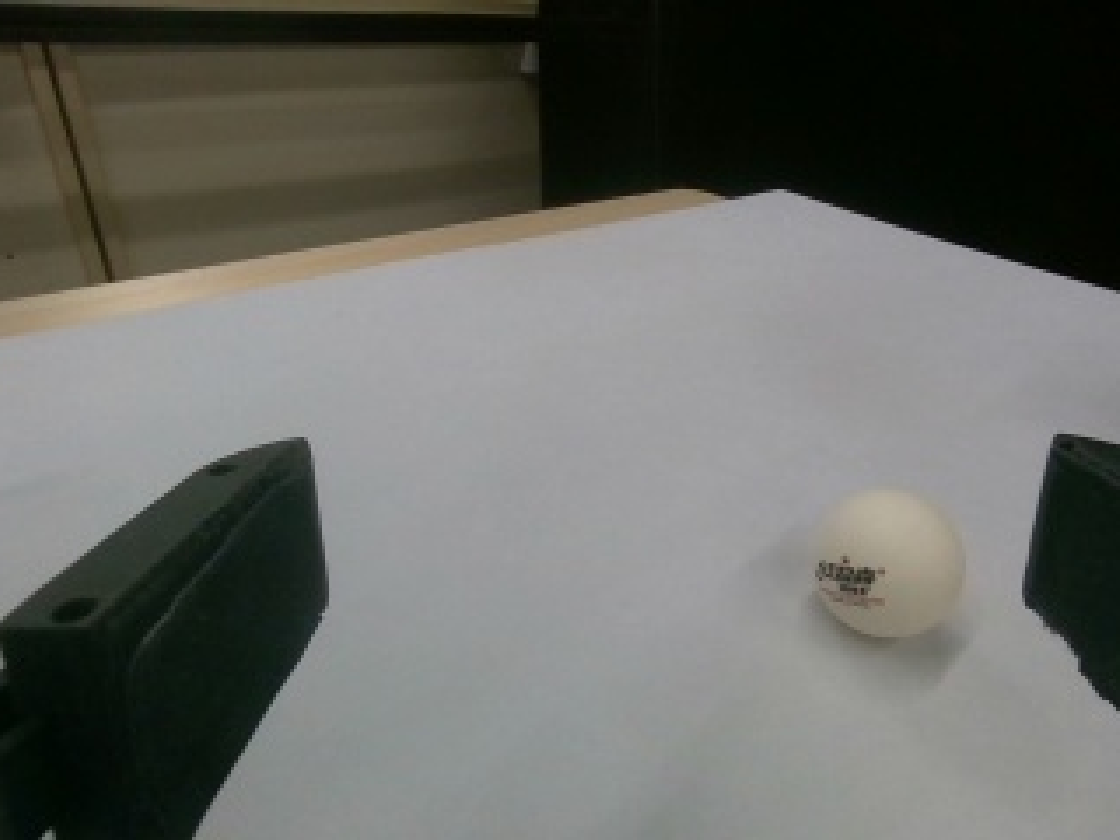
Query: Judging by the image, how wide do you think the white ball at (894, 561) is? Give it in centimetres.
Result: Roughly 3.7cm.
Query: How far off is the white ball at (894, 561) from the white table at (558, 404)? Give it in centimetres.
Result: Roughly 15.5cm.
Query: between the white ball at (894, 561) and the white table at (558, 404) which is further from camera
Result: The white table.
